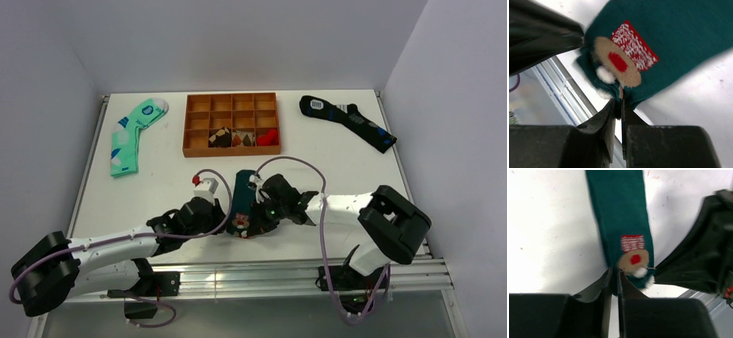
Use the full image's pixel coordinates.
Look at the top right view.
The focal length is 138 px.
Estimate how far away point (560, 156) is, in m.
0.030
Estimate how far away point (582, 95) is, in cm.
23.0
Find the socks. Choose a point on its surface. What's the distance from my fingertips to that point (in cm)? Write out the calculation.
Where the fingertips would meet: at (618, 100), depth ≈ 14.9 cm
Socks: at (677, 38), depth ≈ 10.3 cm
Ahead = object depth − fingertip depth = 10.3 − 14.9 = -4.6 cm
Right of the fingertips ≈ 4.5 cm
Down from the fingertips ≈ -5.2 cm
Straight-line distance = √(ahead² + right² + down²) = √((-4.6)² + 4.5² + (-5.2)²) = 8.3 cm
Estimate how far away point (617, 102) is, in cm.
13.3
